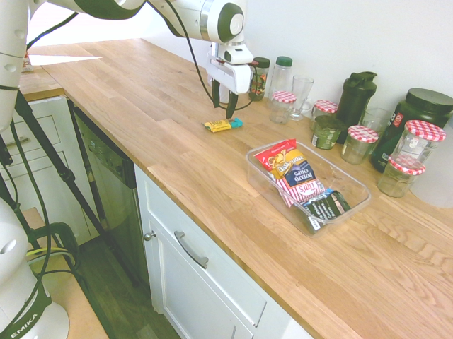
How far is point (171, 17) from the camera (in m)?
0.632
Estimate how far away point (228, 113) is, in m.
0.834
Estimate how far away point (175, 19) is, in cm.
63.9
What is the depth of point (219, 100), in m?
0.900
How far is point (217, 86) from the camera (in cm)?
86.7
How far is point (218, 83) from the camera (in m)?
0.863
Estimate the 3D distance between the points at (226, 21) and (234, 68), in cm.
12.6
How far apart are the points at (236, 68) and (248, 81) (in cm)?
5.2
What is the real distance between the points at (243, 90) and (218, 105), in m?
0.176
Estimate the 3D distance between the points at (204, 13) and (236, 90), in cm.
20.5
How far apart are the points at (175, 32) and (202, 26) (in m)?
0.086
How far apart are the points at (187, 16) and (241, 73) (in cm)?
18.5
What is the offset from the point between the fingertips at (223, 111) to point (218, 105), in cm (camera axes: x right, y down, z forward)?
-1.7, -2.7, 2.7
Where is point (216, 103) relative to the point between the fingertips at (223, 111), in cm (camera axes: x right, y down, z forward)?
-2.3, -3.2, 1.8
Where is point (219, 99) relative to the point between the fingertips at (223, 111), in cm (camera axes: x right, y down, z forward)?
-1.4, -4.3, 1.6
